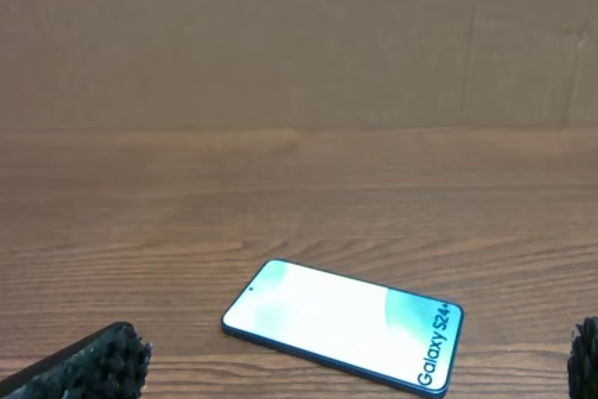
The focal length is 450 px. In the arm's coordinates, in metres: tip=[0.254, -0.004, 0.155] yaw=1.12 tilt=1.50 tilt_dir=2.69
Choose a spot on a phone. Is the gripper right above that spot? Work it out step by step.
Phone: pixel (377, 331)
Going straight down, the gripper lands: below the picture
Error right in the picture: about 0.012 m
Error up in the picture: about 0.149 m
Picture right, in the arm's axes = (cos(yaw), sin(yaw)) = (cos(1.12), sin(1.12)) = (0.436, 0.900)
Picture up, in the arm's axes = (-sin(yaw), cos(yaw)) = (-0.900, 0.436)
Move = error right * picture right + error up * picture up = 0.012 * (0.436, 0.900) + 0.149 * (-0.900, 0.436) = (-0.129, 0.076) m
Target = tip + move = (0.254, -0.004) + (-0.129, 0.076) = (0.125, 0.072) m
Distance to move = sqrt((-0.129)^2 + 0.076^2) = 0.150 m
Lined up (within 0.02 m)? 0.150 >= 0.02, so no
